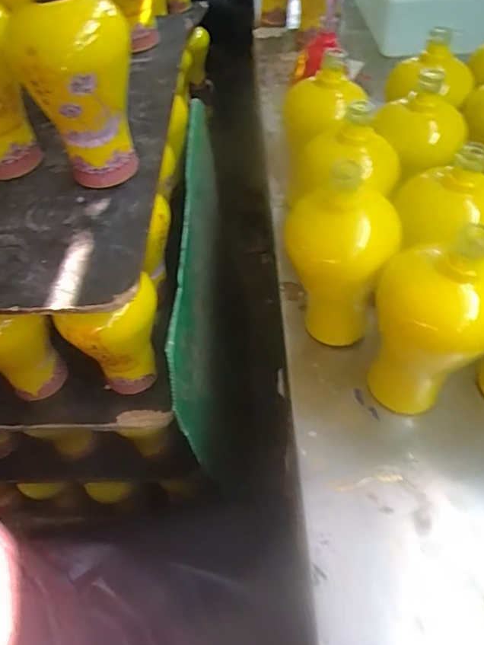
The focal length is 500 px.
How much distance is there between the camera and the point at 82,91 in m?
0.41

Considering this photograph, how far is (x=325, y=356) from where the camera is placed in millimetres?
563

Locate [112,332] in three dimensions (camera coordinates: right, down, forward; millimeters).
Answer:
(-132, 10, 501)

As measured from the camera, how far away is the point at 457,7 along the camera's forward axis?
92.3 cm

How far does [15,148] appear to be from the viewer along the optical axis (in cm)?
50.2

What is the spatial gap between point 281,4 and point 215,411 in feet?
3.42

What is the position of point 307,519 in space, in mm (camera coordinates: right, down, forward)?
(58, 175, 453)

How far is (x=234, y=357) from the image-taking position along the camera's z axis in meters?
1.45

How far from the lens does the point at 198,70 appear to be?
1.35 meters

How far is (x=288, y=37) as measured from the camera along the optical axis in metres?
1.02

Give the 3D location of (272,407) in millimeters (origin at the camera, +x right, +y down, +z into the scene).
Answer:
(80, 227, 1348)

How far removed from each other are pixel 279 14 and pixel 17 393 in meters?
1.00

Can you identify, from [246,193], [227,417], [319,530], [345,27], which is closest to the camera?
[319,530]

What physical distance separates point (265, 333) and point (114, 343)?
923mm

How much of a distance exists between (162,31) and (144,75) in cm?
15.0

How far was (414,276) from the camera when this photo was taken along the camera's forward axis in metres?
0.41

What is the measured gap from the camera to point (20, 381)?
1.893ft

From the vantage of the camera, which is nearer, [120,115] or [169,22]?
[120,115]

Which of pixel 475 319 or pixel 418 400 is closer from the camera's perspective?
pixel 475 319

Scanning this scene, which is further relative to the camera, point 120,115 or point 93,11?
point 120,115

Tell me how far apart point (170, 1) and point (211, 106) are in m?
0.41

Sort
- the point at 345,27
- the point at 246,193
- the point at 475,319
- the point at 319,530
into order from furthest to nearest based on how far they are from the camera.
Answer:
the point at 246,193, the point at 345,27, the point at 319,530, the point at 475,319

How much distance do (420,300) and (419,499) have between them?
7.37 inches
